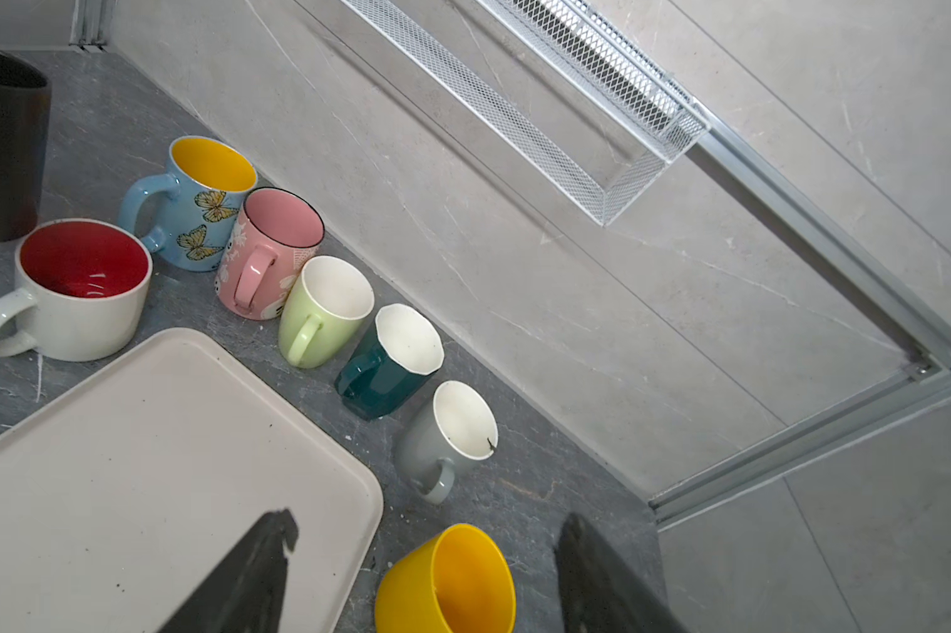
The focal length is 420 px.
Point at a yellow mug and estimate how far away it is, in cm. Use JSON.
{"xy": [420, 630], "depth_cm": 31.0}
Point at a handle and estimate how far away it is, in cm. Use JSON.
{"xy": [15, 301], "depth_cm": 29.7}
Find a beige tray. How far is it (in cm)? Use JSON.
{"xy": [40, 557], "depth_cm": 27.1}
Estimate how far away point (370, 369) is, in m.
0.414
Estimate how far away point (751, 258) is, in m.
0.541
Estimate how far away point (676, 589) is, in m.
0.620
